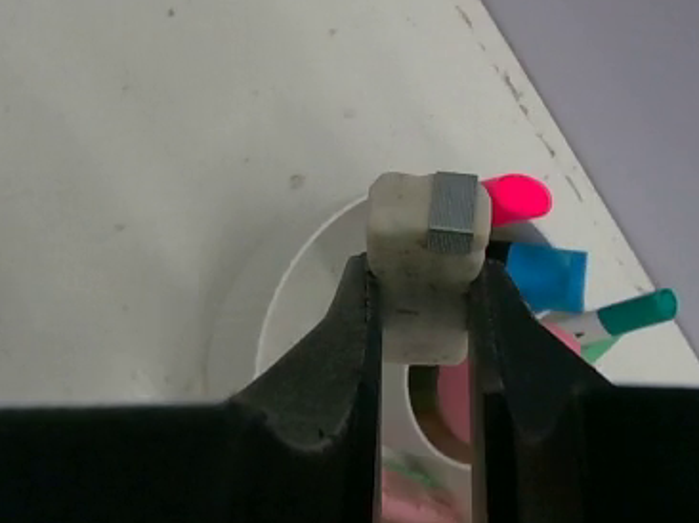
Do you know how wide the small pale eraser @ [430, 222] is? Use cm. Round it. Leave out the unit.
2
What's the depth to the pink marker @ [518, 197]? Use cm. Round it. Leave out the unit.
27
